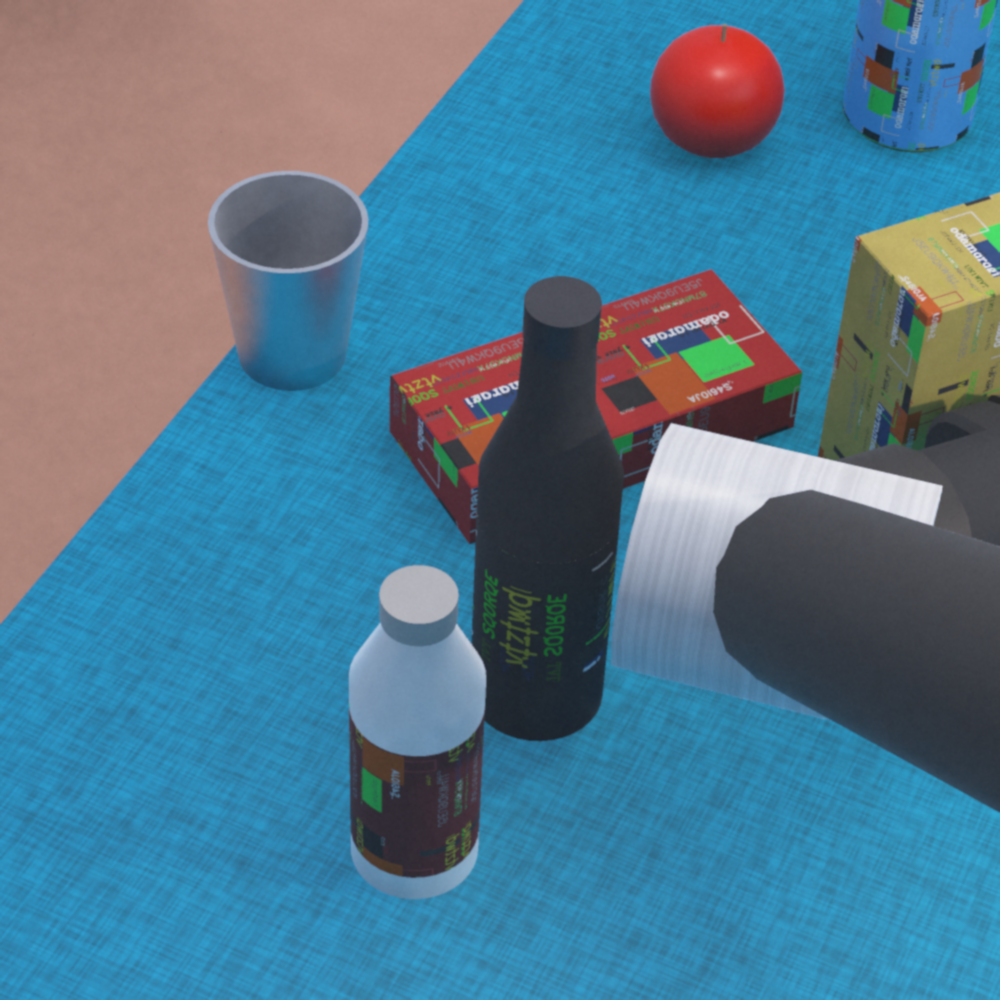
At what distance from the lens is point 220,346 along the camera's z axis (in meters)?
2.65

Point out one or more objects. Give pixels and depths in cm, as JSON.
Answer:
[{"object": "cup", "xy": [297, 304], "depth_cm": 123.6}]

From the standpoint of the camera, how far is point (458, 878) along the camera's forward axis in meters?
1.08

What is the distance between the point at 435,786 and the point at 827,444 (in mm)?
304

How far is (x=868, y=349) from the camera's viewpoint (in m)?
1.16

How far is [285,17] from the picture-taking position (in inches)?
120.52

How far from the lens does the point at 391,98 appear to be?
295.8cm

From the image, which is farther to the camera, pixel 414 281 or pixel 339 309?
pixel 414 281

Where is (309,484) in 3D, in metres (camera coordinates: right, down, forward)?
(-0.092, -0.007, 1.242)

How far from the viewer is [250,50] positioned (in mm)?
3013

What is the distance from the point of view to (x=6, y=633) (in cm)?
116.9

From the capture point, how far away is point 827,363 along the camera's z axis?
4.316 feet

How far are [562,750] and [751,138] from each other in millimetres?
422

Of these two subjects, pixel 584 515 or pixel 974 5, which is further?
pixel 974 5

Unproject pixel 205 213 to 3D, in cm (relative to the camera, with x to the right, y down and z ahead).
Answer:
(-32.0, -31.2, 280.2)

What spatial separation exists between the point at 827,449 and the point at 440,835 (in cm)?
29.9

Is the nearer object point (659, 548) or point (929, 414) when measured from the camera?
point (659, 548)

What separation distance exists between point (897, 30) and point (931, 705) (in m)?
0.69
